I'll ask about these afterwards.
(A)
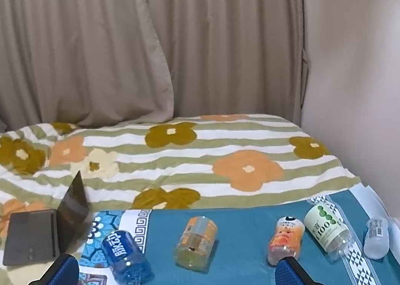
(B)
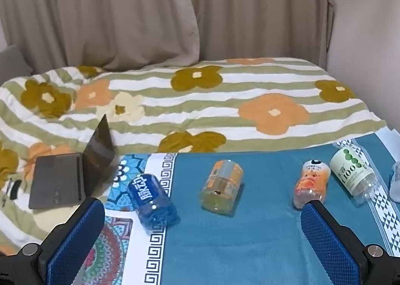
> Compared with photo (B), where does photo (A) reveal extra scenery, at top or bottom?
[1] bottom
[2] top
[2]
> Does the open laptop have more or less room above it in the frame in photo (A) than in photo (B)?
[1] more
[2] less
[1]
